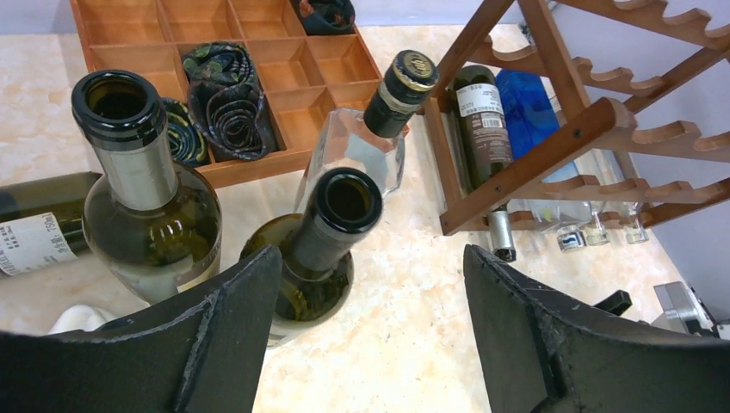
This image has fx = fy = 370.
Were the wine bottle near (41, 204) dragged directly away from the gripper, would it drift left or right in this view? Format: JSON Answer: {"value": "left"}
To move the wine bottle near (41, 204) closer to the middle of the picture, which way would it have to go, left or right? Format: JSON Answer: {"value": "right"}
